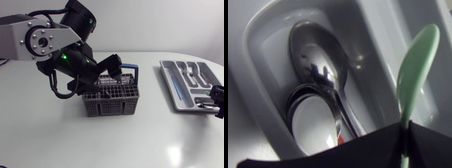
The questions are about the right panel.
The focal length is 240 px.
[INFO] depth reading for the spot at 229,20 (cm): 9.1
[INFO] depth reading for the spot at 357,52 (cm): 13.0
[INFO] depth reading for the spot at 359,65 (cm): 13.5
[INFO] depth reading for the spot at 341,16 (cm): 12.4
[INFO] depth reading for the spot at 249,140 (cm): 12.7
